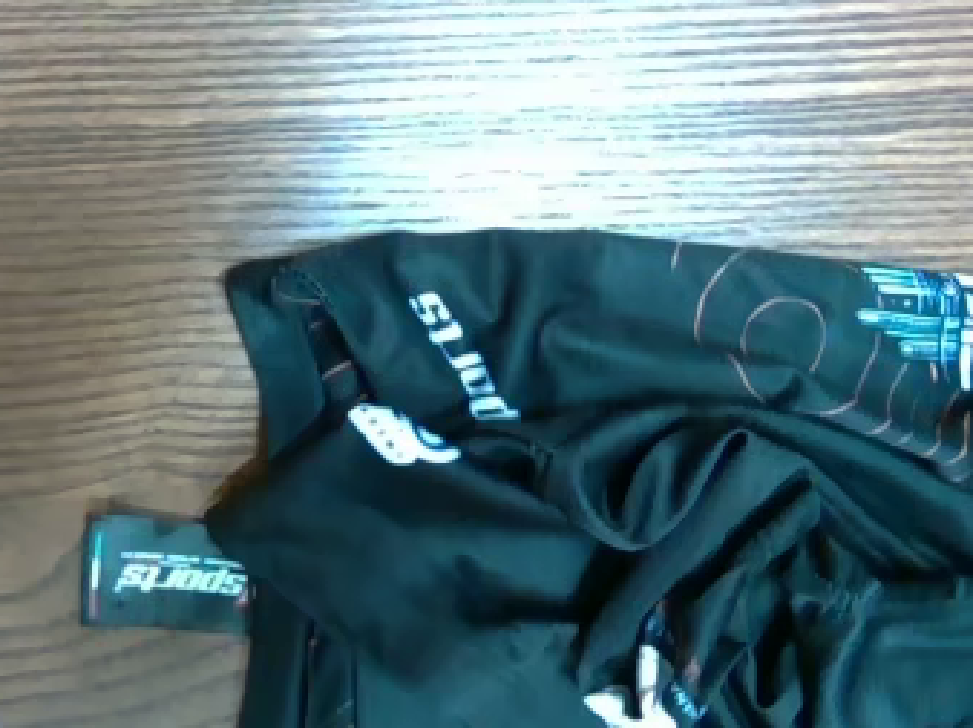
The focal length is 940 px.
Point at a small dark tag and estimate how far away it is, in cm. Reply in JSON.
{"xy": [168, 585], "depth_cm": 24.5}
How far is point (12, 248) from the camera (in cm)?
22.6
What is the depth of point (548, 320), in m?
0.243
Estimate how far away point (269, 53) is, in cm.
22.6
